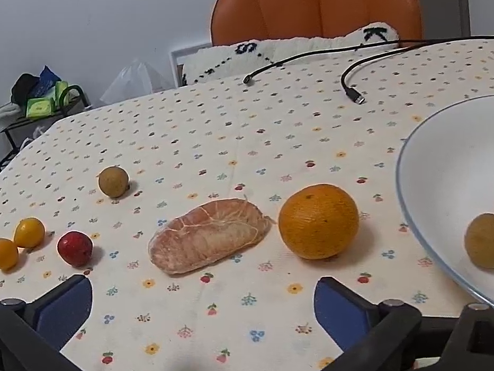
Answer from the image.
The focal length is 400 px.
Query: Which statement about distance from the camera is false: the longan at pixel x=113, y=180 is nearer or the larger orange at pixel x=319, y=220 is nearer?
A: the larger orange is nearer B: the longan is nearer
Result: B
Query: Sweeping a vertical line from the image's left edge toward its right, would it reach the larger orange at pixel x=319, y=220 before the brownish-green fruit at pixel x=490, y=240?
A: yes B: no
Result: A
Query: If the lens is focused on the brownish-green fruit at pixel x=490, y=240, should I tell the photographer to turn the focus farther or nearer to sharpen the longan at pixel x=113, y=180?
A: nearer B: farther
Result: B
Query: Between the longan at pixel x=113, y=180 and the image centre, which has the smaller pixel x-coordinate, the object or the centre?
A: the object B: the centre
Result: A
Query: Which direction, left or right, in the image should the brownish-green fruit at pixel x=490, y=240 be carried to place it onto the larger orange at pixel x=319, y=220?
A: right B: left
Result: B
